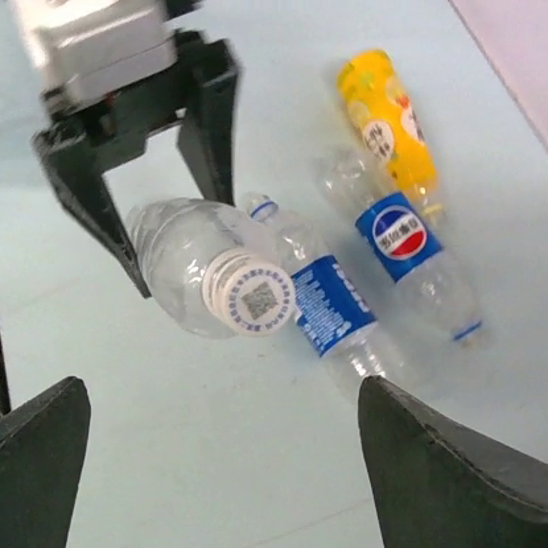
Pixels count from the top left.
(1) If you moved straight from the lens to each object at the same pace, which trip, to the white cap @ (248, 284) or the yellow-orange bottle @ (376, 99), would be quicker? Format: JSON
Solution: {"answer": "the white cap"}
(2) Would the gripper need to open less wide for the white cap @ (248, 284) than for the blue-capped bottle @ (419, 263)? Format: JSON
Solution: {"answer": "yes"}
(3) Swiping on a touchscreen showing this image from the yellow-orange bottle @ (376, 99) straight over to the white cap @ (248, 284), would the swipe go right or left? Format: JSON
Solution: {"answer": "left"}
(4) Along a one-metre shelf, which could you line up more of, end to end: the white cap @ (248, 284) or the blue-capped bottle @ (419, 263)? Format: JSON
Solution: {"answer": "the white cap"}
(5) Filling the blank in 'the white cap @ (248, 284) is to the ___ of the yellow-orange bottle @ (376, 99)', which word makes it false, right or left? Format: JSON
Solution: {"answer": "right"}
